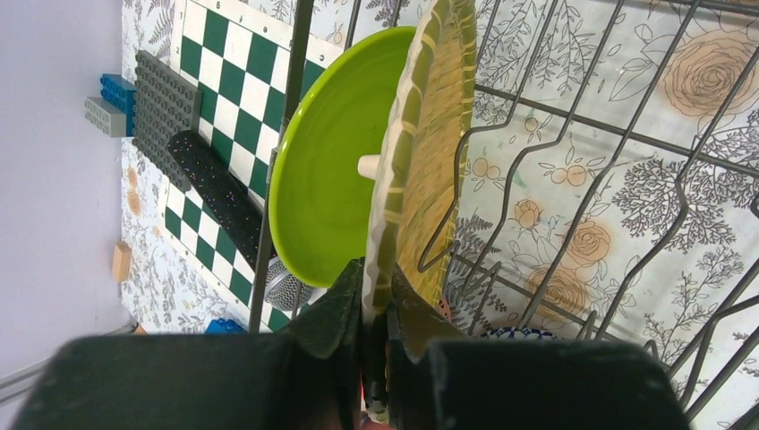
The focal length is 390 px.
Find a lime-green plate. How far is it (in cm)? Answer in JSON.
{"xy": [319, 193], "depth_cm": 19.2}
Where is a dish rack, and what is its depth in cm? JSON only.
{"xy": [483, 275], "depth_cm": 28.3}
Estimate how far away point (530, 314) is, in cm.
26.9
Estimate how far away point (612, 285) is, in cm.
23.6
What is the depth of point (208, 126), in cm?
42.8
